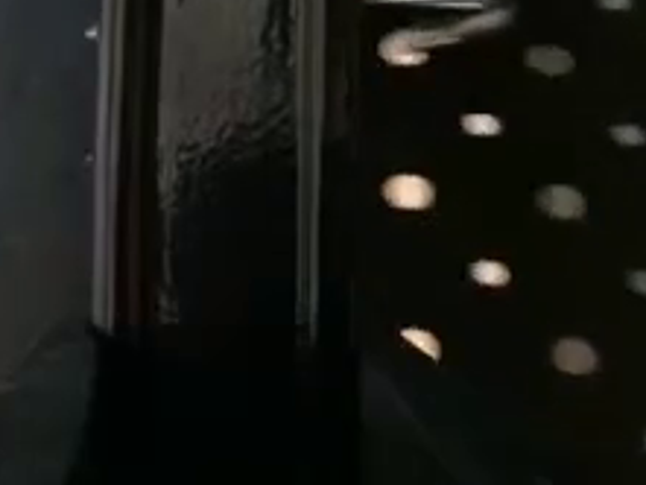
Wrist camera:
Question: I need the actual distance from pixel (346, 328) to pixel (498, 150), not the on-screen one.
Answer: 2.8 in

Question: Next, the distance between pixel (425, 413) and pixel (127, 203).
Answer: 1.5 in

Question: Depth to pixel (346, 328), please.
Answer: 4.0 in

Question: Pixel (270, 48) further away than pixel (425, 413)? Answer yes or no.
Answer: Yes

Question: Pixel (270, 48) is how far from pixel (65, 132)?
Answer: 2.2 in

